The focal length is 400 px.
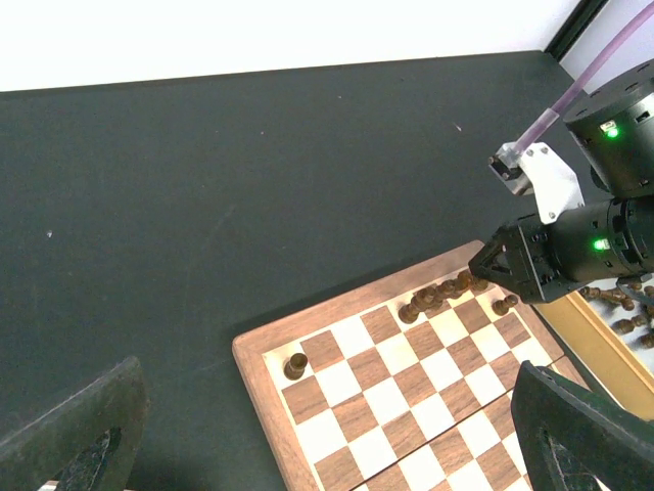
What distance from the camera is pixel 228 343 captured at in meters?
0.356

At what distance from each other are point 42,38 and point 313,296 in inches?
15.91

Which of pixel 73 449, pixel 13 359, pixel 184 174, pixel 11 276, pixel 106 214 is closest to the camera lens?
pixel 73 449

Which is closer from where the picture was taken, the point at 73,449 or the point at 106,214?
the point at 73,449

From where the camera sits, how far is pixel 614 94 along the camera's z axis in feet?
0.734

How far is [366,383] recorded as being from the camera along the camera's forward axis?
1.111 feet

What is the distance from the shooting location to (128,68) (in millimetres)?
491

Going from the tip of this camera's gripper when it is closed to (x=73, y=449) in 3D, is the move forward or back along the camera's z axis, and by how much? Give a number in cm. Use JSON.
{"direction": "back", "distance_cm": 2.6}

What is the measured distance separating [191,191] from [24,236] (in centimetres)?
15.7

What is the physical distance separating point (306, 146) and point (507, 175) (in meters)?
0.251

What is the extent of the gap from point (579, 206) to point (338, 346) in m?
0.229

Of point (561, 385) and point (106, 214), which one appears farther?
point (106, 214)

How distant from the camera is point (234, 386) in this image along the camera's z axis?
34.0 cm

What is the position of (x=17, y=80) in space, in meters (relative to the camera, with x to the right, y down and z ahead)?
(-0.355, -0.192, 0.453)

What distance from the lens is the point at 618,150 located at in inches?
8.79

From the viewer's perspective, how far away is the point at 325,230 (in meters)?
0.437

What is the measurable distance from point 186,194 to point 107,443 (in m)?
0.371

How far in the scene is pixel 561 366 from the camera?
38.3 cm

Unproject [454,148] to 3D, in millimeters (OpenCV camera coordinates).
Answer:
(173, -137, 549)

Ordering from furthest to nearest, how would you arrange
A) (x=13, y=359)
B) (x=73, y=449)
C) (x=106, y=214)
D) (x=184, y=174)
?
(x=184, y=174)
(x=106, y=214)
(x=13, y=359)
(x=73, y=449)

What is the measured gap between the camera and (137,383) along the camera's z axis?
0.302 feet

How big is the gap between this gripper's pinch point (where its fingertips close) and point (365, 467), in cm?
25.1

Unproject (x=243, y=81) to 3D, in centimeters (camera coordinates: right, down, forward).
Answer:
(-11.3, -22.2, 53.1)

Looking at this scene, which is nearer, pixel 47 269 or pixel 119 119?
pixel 47 269

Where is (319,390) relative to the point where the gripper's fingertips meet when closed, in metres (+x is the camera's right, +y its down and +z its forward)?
(-0.008, 0.083, 0.232)

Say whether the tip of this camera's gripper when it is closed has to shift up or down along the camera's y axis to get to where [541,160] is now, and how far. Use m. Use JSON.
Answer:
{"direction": "up", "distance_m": 0.103}

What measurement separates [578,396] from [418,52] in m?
0.687
